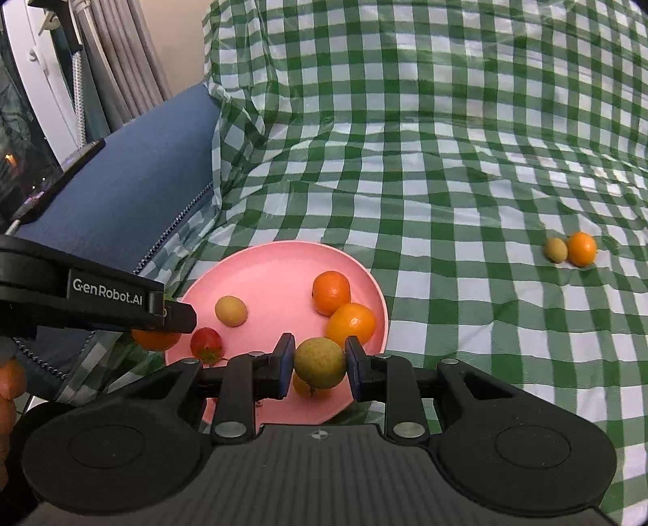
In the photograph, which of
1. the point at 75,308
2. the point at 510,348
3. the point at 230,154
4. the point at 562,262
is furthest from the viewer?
the point at 230,154

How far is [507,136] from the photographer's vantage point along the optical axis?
1.408 ft

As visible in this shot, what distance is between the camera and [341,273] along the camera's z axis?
0.941 feet

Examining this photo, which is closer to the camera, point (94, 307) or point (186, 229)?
point (94, 307)

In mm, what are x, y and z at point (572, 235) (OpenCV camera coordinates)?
(283, -39, 250)

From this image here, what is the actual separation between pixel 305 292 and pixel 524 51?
556mm

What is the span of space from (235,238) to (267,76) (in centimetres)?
32.3

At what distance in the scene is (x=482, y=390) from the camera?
73mm

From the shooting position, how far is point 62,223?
9.00 inches

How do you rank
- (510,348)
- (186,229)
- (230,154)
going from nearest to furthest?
(510,348)
(186,229)
(230,154)

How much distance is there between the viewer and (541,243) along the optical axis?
0.281 meters

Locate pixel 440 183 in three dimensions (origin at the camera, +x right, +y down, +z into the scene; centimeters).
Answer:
(16.2, -11.8, 37.5)

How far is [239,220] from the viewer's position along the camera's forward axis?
1.236 ft

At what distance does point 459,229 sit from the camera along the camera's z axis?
0.322 metres

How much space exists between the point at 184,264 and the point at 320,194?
196 mm

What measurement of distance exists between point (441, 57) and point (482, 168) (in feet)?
0.724

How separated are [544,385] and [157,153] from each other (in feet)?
1.586

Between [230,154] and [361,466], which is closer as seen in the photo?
[361,466]

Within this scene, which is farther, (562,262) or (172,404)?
(562,262)

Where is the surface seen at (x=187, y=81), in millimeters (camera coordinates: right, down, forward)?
(-440, -624, 787)

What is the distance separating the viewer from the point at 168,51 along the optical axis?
2.305 feet

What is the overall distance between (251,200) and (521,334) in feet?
1.162

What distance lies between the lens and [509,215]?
0.316 m
